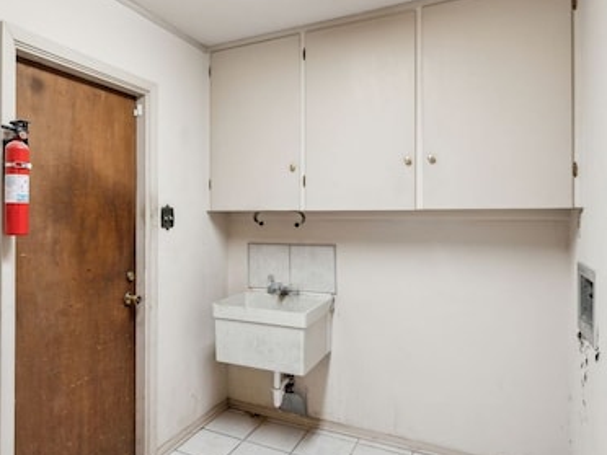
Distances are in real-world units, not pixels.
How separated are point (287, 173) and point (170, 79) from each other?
0.88 m

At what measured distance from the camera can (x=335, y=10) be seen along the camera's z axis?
2.35 metres

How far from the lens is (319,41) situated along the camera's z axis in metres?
2.49

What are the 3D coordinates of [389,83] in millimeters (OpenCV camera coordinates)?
(427, -763, 2387)

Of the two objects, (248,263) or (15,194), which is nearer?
(15,194)

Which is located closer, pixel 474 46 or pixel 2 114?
pixel 2 114

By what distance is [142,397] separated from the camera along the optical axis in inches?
88.8

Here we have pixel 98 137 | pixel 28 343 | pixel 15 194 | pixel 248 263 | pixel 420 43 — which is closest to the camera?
pixel 15 194

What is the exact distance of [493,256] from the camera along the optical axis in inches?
99.2

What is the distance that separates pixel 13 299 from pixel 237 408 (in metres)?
1.91

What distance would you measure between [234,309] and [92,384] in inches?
33.3

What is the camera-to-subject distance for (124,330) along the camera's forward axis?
7.17ft

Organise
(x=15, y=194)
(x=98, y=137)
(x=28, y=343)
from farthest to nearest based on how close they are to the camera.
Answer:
(x=98, y=137) > (x=28, y=343) > (x=15, y=194)

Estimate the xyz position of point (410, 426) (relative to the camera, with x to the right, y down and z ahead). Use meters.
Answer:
(0.58, 1.13, 2.68)

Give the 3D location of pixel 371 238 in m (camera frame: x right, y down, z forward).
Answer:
(0.37, 0.06, 2.72)

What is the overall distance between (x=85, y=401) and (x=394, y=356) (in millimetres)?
1713

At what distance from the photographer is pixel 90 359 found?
1966 millimetres

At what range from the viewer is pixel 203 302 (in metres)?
2.71

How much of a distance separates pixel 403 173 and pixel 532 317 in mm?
972

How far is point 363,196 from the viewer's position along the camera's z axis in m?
2.46

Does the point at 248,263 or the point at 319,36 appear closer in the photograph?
the point at 319,36

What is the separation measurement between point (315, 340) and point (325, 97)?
1389mm

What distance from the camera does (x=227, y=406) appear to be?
3023 mm
